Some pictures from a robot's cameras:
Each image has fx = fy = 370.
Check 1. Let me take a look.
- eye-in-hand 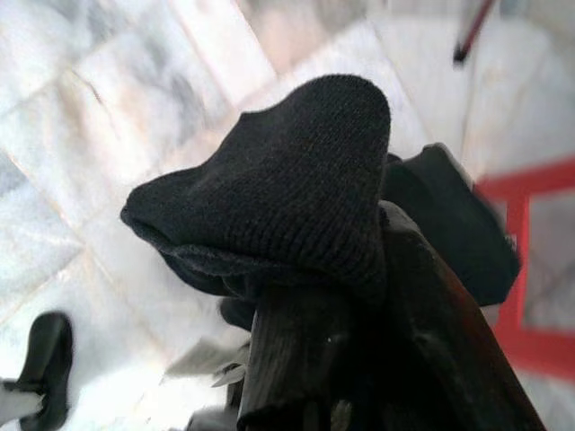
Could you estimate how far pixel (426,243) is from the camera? 67 mm
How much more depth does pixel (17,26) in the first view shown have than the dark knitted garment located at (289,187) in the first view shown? 668 mm
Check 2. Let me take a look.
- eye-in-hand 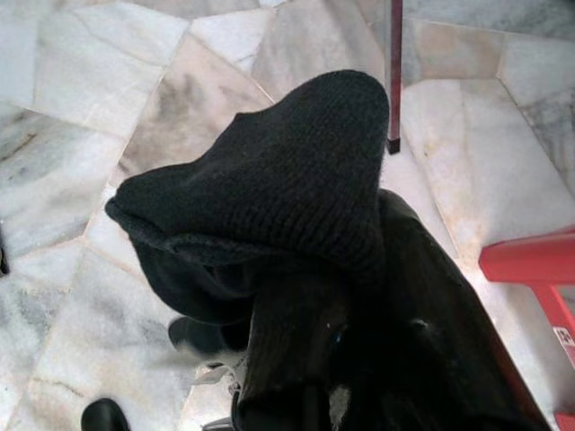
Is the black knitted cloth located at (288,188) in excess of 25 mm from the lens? yes
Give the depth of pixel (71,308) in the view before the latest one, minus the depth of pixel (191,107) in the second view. -121 mm
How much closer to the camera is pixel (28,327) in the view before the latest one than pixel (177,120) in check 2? 121 mm
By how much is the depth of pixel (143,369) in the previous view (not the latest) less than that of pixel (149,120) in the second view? 127 mm
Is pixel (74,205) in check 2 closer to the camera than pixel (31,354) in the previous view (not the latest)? no
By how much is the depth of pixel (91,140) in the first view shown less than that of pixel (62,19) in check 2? 141 mm
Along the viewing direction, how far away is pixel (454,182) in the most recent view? 730 mm
